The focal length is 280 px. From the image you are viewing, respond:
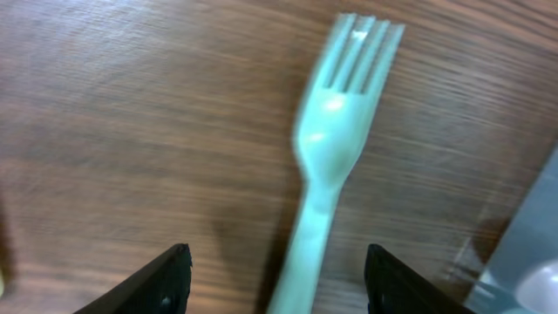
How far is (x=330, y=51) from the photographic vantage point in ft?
0.32

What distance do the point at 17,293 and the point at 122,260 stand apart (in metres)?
0.05

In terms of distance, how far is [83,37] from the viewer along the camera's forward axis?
0.09 meters

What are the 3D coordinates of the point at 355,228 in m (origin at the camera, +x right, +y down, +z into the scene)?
(0.034, 0.033, 0.129)

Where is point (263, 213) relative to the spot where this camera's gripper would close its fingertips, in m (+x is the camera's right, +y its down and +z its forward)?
(-0.006, -0.010, 0.025)

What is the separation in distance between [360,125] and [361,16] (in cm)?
3.7

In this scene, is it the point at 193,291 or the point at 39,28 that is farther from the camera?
the point at 193,291

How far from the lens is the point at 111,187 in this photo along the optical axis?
107 mm

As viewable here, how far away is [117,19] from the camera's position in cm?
8.7

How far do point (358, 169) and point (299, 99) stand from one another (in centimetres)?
3.9

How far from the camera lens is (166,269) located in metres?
0.08

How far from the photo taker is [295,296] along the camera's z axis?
5.19 inches

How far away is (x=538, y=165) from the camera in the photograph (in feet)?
0.42

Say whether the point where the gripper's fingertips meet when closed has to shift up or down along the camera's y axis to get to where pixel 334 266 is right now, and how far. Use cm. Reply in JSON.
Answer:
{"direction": "down", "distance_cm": 1.9}

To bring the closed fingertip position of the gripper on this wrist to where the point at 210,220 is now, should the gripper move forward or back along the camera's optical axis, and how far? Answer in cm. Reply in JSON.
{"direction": "forward", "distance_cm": 2.3}

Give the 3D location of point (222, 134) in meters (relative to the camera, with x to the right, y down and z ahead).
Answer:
(-0.021, -0.008, 0.105)

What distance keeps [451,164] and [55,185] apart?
159 millimetres

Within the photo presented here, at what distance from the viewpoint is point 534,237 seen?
0.14 meters

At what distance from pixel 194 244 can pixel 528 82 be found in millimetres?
152

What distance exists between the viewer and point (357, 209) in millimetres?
125

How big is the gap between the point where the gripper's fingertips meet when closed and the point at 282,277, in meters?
0.04

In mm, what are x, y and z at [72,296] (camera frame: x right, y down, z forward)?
(-92, 62, 124)

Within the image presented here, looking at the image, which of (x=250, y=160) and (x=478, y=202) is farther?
(x=478, y=202)

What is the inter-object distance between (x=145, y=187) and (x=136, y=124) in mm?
25
